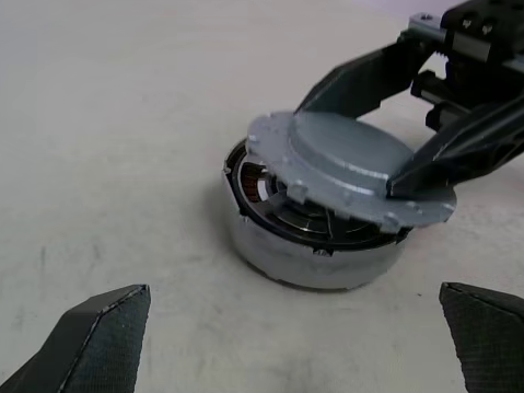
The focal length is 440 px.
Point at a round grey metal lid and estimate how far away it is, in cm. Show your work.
Position in the image: (336, 161)
Edge pixels: (248, 135), (456, 204)
Span in the image = √((456 − 248)² + (204 − 135)²) = 219 px
True span ≈ 8.6 cm
Distance = focal length × true span ÷ span in the image = 440 × 8.6 ÷ 219 = 17.3 cm
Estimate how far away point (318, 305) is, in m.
0.197
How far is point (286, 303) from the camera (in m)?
0.195
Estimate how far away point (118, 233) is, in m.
0.205
